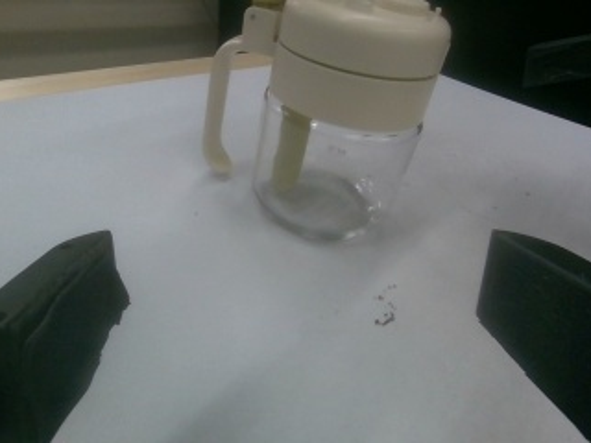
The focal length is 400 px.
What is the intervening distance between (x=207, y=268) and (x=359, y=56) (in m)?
0.117

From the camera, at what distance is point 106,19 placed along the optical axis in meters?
1.293

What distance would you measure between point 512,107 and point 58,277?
546mm

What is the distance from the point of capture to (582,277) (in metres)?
0.066

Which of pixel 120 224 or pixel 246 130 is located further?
pixel 246 130

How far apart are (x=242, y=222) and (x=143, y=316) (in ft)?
0.268

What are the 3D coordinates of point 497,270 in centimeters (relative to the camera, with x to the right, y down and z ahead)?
(3.7, 0.9, 7.8)

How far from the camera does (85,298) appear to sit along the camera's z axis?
72 millimetres

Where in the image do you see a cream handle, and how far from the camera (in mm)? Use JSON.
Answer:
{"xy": [217, 111], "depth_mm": 227}

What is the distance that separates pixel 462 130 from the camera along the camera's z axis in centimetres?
40.7

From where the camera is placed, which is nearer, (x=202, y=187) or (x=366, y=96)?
(x=366, y=96)

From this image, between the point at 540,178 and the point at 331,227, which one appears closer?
the point at 331,227

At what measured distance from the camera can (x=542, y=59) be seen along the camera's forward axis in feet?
0.830

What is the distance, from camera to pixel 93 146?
10.10 inches

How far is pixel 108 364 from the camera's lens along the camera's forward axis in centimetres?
14.3

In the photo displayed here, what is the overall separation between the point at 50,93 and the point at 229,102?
0.567ft

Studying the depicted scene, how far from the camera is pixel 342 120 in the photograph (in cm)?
18.6

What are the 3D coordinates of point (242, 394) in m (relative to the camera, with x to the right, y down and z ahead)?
(-0.020, 0.064, 0.147)
